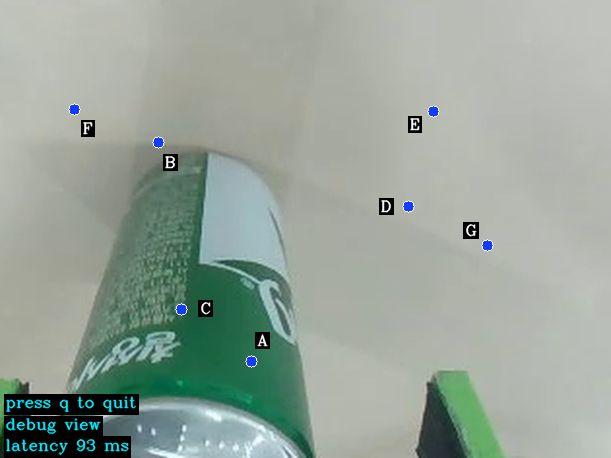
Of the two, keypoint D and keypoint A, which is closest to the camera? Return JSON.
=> {"estimate": "keypoint A"}
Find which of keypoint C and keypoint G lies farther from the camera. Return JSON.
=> {"estimate": "keypoint G"}
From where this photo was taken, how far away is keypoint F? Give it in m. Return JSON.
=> {"estimate_m": 0.214}
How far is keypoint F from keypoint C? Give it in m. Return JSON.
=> {"estimate_m": 0.108}
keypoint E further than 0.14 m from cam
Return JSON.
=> {"estimate": true}
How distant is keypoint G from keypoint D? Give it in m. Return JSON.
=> {"estimate_m": 0.035}
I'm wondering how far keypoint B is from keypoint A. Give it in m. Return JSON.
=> {"estimate_m": 0.115}
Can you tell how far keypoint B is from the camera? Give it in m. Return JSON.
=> {"estimate_m": 0.222}
